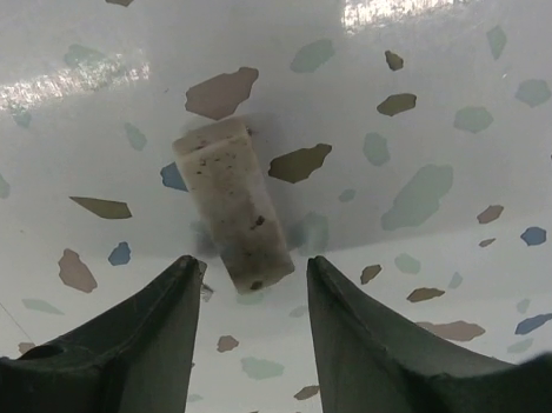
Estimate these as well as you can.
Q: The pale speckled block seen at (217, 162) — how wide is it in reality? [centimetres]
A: 2.0 cm.
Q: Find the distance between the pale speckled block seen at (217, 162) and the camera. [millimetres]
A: 122 mm.
